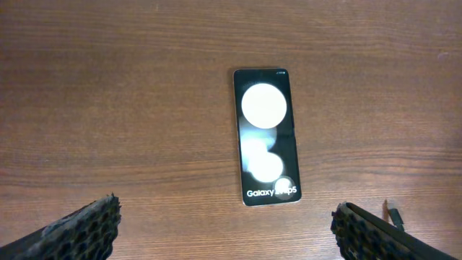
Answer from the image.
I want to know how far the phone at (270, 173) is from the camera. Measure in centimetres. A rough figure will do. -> It's about 28 cm away.
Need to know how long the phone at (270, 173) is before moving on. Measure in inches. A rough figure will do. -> close to 6 in
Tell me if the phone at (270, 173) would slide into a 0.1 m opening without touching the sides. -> Yes.
